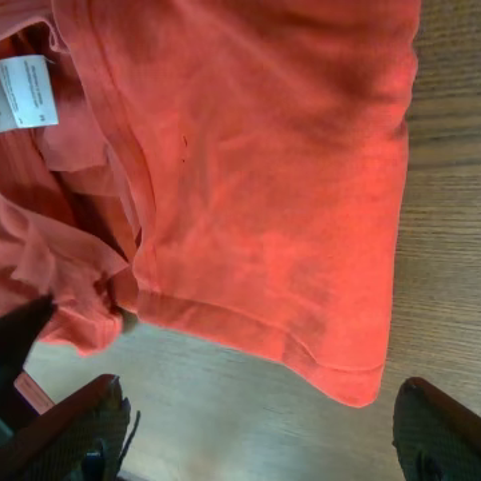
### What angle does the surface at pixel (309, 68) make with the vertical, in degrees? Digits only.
82

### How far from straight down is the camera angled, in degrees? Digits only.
40

